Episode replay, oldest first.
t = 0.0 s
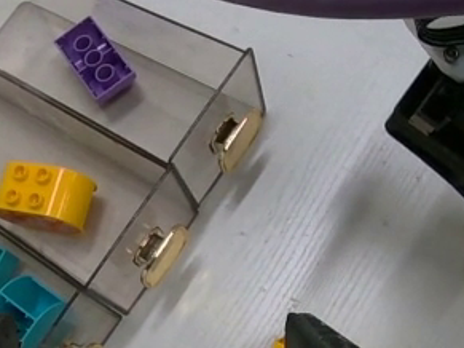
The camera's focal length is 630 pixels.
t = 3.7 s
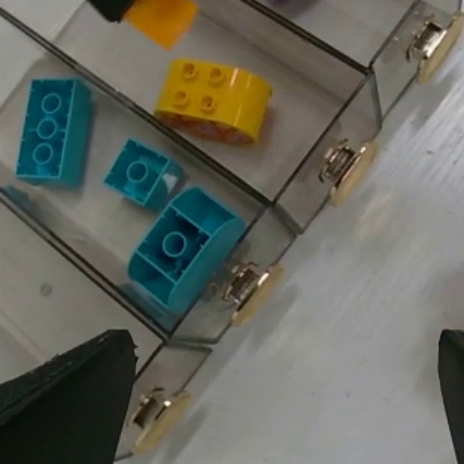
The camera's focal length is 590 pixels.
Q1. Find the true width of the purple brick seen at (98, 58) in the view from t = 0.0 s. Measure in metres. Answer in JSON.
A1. {"value_m": 0.030}

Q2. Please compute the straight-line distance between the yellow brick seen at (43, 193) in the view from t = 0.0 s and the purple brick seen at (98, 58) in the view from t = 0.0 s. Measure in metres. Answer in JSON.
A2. {"value_m": 0.114}

